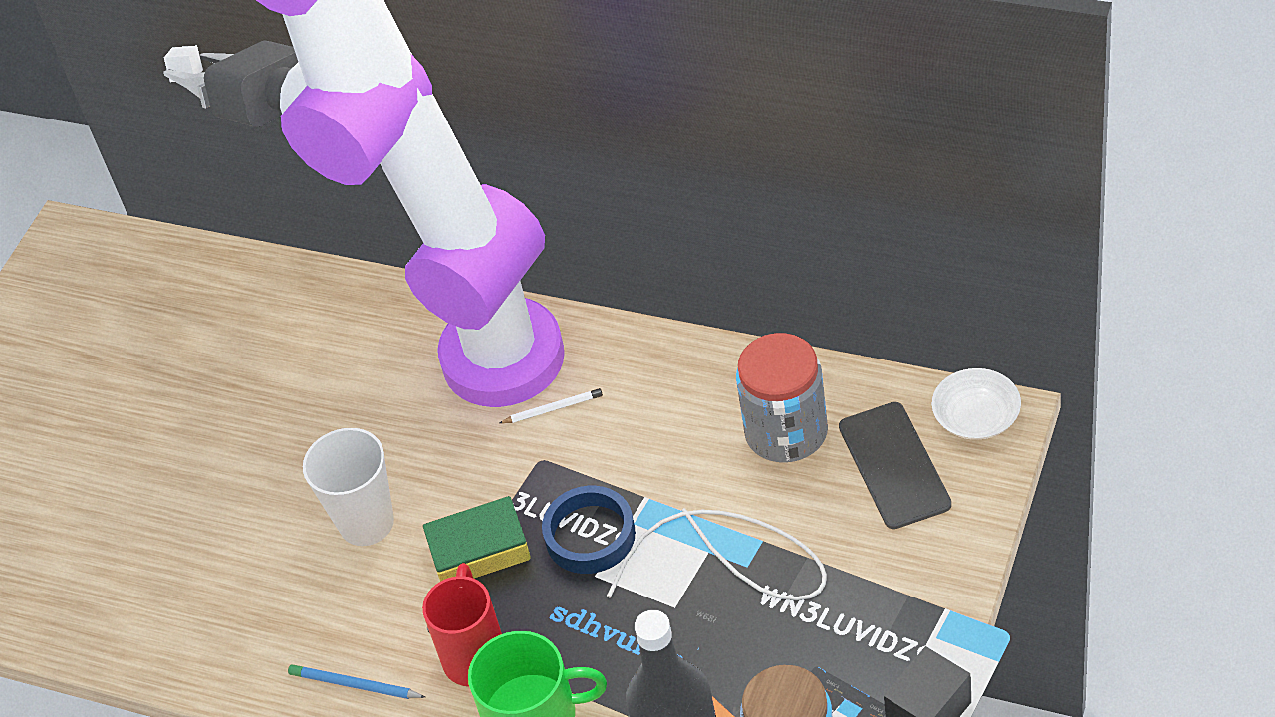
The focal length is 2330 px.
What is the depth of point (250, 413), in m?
2.569
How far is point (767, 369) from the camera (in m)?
2.363
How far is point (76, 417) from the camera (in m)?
2.599
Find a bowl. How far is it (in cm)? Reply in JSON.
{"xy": [976, 403], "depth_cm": 244.4}
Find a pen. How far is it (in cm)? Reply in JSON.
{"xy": [353, 682], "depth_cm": 231.8}
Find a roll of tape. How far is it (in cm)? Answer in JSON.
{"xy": [598, 557], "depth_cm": 235.7}
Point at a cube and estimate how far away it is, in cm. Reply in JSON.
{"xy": [183, 60], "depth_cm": 243.6}
